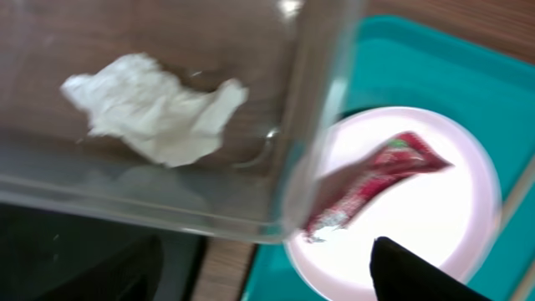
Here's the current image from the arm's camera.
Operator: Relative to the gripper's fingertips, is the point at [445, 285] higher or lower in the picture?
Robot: lower
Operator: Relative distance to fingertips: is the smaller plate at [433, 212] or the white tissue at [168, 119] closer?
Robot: the white tissue
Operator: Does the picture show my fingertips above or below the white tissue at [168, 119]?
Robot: below
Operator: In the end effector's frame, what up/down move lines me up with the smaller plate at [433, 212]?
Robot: down: 9.1 cm
